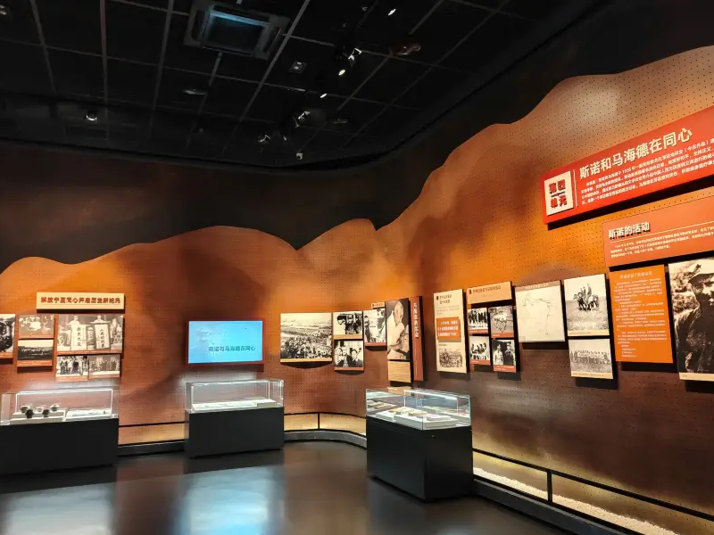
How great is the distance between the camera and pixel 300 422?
8784mm

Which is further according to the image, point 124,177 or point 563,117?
point 124,177

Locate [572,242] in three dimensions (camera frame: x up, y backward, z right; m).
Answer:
(0.24, -4.97, 2.04)

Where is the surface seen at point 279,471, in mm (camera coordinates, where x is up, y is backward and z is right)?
(-2476, -6401, -936)

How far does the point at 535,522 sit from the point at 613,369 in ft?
4.80

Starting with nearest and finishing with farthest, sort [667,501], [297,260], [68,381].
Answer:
[667,501] → [68,381] → [297,260]

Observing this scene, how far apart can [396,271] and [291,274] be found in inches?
77.0

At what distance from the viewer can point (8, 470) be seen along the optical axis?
645 cm

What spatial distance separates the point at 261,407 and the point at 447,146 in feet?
14.9

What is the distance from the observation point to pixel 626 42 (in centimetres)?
452

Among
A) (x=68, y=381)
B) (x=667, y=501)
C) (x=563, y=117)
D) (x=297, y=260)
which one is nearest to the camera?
(x=667, y=501)

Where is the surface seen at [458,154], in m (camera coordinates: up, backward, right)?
(1.46, -6.81, 1.31)

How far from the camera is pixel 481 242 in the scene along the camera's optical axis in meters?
6.28

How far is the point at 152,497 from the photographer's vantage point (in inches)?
214

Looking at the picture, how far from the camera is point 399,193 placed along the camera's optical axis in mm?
8298

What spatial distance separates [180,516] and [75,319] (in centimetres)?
420

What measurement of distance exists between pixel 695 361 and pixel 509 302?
2.18m

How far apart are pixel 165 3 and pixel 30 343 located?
205 inches

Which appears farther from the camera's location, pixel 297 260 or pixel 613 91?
pixel 297 260

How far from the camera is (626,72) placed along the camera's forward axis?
177 inches

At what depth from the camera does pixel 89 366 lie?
7.78 m

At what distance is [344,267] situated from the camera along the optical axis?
9190 mm

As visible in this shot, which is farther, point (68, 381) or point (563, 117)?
point (68, 381)
